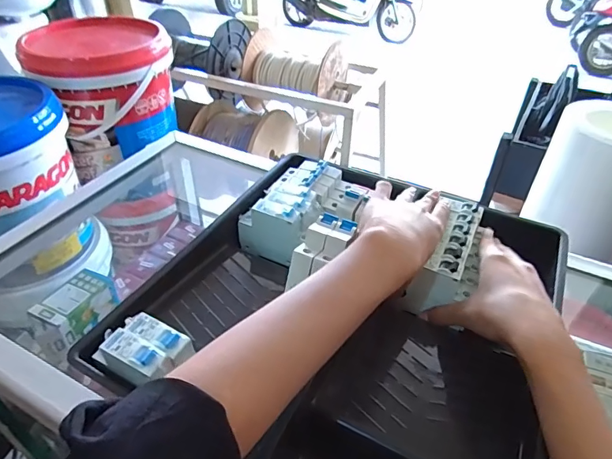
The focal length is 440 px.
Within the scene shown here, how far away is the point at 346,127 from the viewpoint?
51.57 inches

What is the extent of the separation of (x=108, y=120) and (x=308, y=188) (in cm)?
71.0

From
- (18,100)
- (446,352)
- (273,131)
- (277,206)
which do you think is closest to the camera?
(446,352)

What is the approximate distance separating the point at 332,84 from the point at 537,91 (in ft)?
3.459

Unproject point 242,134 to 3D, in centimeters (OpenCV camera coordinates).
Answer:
(-20.3, -30.3, 139.1)

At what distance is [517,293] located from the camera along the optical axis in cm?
30.2

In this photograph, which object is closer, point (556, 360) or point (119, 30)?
point (556, 360)

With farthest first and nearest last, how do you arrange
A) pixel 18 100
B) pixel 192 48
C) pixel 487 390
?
pixel 192 48, pixel 18 100, pixel 487 390

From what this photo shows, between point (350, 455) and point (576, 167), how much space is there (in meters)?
0.852

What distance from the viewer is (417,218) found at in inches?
12.97

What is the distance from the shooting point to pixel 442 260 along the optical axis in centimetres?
36.7

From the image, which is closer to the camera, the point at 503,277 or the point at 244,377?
the point at 244,377

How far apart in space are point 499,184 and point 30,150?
1423 millimetres

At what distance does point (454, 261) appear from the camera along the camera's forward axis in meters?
0.363

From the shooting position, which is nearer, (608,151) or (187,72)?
(608,151)

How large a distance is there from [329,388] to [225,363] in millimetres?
194

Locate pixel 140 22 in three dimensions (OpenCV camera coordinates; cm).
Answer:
(-40.1, -50.0, 105.4)

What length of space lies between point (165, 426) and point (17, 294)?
2.742 feet

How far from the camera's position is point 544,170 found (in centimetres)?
101.4

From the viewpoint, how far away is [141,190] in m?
1.142

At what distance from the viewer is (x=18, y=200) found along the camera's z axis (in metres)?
0.782

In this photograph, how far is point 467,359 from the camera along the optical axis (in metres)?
0.339

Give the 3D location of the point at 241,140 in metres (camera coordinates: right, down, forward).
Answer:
(-0.206, -0.284, 1.389)
